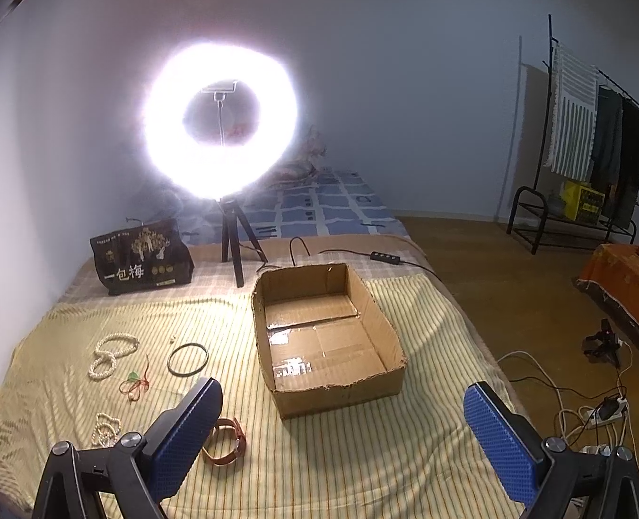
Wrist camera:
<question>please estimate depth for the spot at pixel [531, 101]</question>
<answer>That's 153.2 cm.</answer>
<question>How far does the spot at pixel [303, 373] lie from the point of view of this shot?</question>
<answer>Looks like 37.9 cm.</answer>
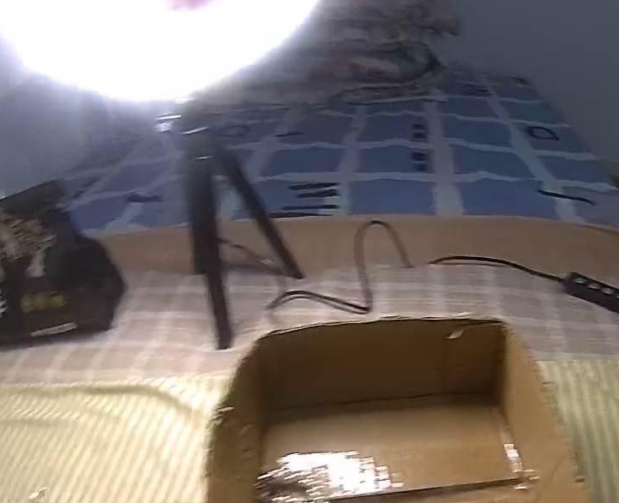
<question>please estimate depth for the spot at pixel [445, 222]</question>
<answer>That's 57.3 cm.</answer>
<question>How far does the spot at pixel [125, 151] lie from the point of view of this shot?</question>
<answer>Looks like 106.2 cm.</answer>
